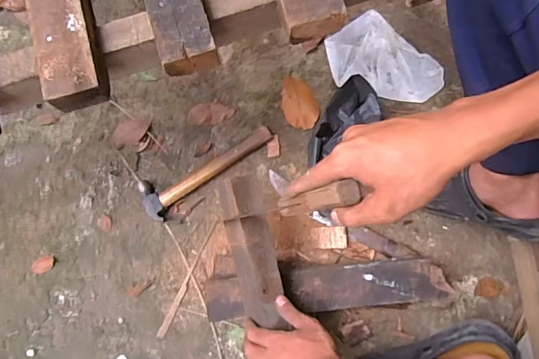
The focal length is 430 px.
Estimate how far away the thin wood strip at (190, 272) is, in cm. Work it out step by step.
Opposite edges: (216, 220), (159, 338)
Actual size parallel to the image plane ~ 21.6 cm
Size in the image = sqrt((216 - 159)**2 + (338 - 220)**2) = 131 px
Distance = focal length * actual size / size in the image = 430 * 21.6 / 131 = 70.9 cm
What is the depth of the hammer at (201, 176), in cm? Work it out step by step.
Opposite edges: (141, 194), (273, 136)
Actual size parallel to the image plane ~ 24.9 cm
Size in the image = sqrt((273 - 141)**2 + (194 - 136)**2) = 144 px
Distance = focal length * actual size / size in the image = 430 * 24.9 / 144 = 74.4 cm
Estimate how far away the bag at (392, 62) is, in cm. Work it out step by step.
Opposite edges: (337, 31), (423, 102)
Actual size parallel to the image plane ~ 20.7 cm
Size in the image = sqrt((423 - 337)**2 + (102 - 31)**2) = 112 px
Distance = focal length * actual size / size in the image = 430 * 20.7 / 112 = 79.5 cm
